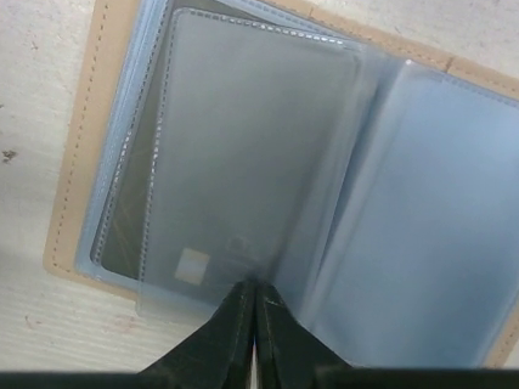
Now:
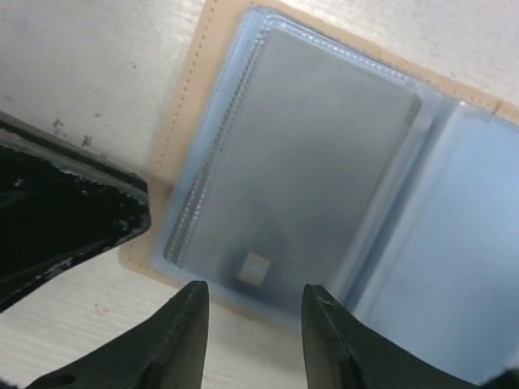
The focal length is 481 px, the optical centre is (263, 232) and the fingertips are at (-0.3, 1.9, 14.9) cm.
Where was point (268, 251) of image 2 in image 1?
[206, 245]
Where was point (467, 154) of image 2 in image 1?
[418, 121]
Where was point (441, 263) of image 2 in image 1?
[398, 244]
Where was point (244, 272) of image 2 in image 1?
[182, 270]
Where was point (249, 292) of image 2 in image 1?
[189, 291]
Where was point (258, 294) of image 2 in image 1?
[199, 293]
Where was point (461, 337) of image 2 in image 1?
[425, 323]
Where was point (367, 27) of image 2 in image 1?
out of view
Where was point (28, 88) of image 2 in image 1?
out of view
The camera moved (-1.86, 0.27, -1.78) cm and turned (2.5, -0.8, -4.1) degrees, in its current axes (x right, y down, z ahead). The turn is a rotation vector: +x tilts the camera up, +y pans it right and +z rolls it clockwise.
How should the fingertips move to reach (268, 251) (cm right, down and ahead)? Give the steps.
Match in image 1: (206, 245)
Lens distortion: small
Corrected for the turn = (206, 245) rotated by (-2.5, 0.8, 4.1) degrees = (211, 262)
Shift in x = 211 - 268 = -57 px
Pixels from centre = 211 - 263 = -52 px
Depth = (focal length * move right - pixels from centre * move ahead) / shift = (481 * (-1.86) - (-52) * (-1.78)) / (-57) = (-894.66 - 92.56) / (-57) = -987.22 / (-57) = 17.3 cm
Right of the camera = (x - centre x) * depth / focal length = (268 - 263) * 17.3 / 481 = 0.2 cm
Down from the camera = (y - centre y) * depth / focal length = (251 - 232) * 17.3 / 481 = 0.7 cm
Offset = (right, down, depth) - fingertips = (0.2, 0.7, 17.3) - (-0.3, 1.9, 14.9) = (0.5, -1.2, 2.4) cm
Would the fingertips close on that exact spot? no
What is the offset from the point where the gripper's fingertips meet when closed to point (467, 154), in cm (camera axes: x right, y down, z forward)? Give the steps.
Match in image 1: (418, 121)
Lens distortion: small
Corrected for the turn = (418, 121) rotated by (-2.5, 0.8, 4.1) degrees = (431, 154)
Shift in x = 431 - 467 = -36 px
Pixels from centre = 431 - 263 = 168 px
Depth = (focal length * move right - pixels from centre * move ahead) / shift = (481 * (-1.86) - 168 * (-1.78)) / (-36) = (-894.66 - (-299.04)) / (-36) = -595.62 / (-36) = 16.5 cm
Right of the camera = (x - centre x) * depth / focal length = (467 - 263) * 16.5 / 481 = 7.0 cm
Down from the camera = (y - centre y) * depth / focal length = (154 - 232) * 16.5 / 481 = -2.7 cm
Offset = (right, down, depth) - fingertips = (7.0, -2.7, 16.5) - (-0.3, 1.9, 14.9) = (7.3, -4.6, 1.6) cm
Would the fingertips close on that exact spot? no
